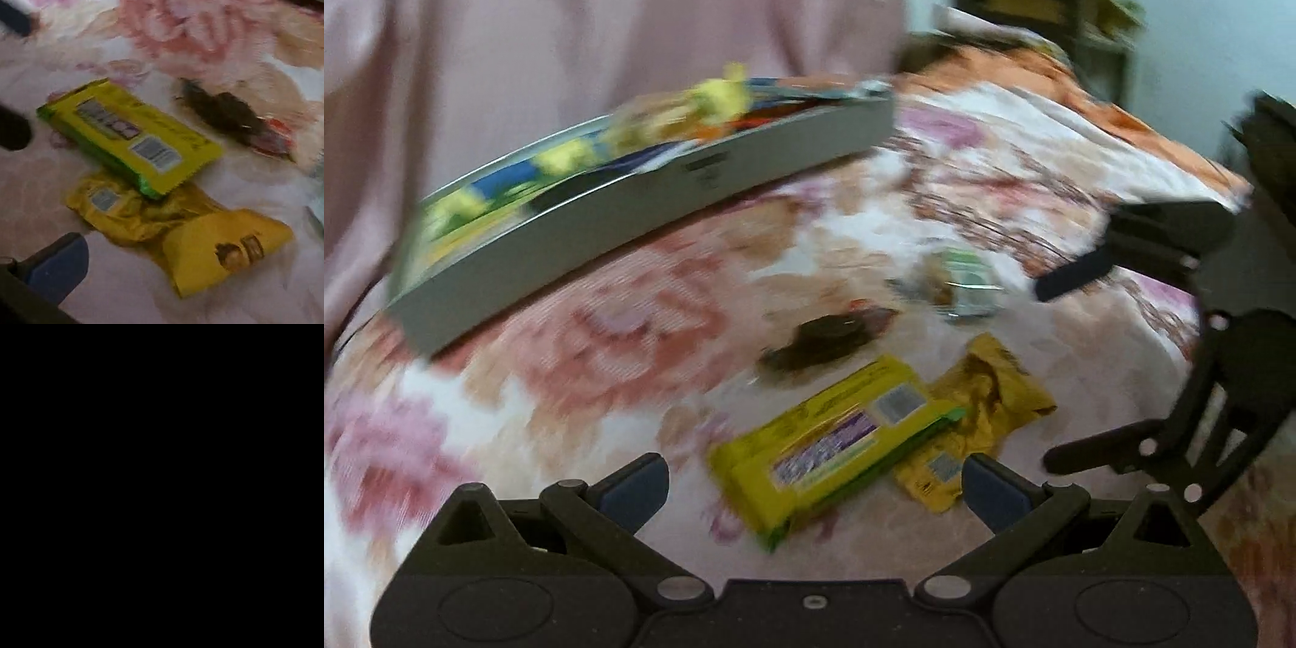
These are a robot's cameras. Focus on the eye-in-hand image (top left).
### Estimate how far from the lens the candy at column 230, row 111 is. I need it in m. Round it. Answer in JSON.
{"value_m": 0.24}

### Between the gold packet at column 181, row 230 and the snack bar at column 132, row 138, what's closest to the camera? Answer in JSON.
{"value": "gold packet"}

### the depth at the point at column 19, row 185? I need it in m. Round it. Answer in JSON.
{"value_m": 0.22}

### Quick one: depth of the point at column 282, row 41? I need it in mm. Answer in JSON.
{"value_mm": 269}

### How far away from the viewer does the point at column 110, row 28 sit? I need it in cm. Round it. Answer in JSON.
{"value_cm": 33}

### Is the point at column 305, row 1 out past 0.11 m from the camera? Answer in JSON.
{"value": true}

